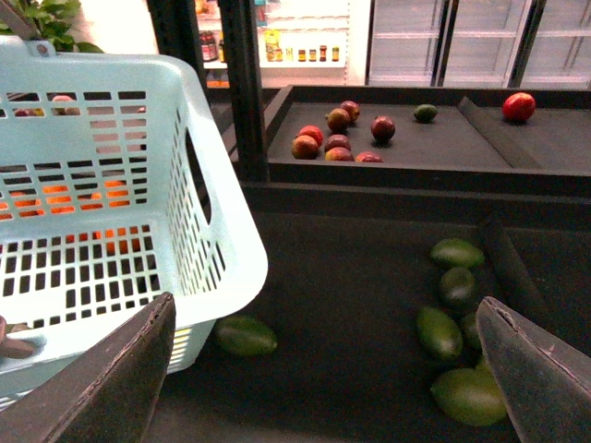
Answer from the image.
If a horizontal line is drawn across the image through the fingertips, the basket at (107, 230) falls above it.
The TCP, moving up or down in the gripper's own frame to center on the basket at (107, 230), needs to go 15.4 cm down.
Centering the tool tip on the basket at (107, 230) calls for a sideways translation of 23.5 cm left.
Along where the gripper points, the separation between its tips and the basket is 30.0 cm.
